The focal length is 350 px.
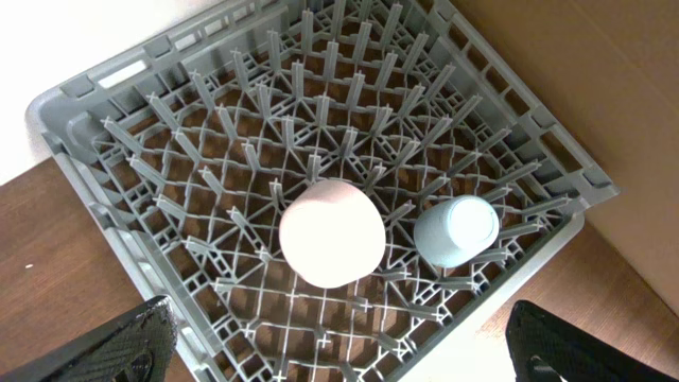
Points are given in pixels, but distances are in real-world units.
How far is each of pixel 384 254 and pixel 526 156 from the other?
25.6 centimetres

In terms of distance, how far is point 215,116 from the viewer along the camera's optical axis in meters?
0.47

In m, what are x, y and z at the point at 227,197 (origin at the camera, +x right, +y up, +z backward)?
(-0.142, -0.011, -0.449)

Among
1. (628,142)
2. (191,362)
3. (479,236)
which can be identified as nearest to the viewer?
(191,362)

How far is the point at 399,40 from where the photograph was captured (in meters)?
0.54

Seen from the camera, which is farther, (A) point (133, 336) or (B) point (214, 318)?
(B) point (214, 318)

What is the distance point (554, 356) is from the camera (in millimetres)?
75

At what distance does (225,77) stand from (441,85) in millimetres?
309

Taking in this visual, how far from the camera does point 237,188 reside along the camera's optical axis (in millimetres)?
456

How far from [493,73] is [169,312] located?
0.49 metres

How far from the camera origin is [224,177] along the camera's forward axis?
45.7 centimetres

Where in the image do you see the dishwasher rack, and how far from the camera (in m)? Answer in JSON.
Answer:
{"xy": [212, 138], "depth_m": 0.470}

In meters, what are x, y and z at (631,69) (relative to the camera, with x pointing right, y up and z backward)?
(0.313, 0.127, -0.361)

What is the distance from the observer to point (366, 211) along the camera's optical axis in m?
0.36

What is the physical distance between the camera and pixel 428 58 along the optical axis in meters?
0.53

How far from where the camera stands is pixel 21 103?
1.181ft

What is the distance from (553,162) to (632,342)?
0.893ft

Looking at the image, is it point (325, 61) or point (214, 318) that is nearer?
point (214, 318)
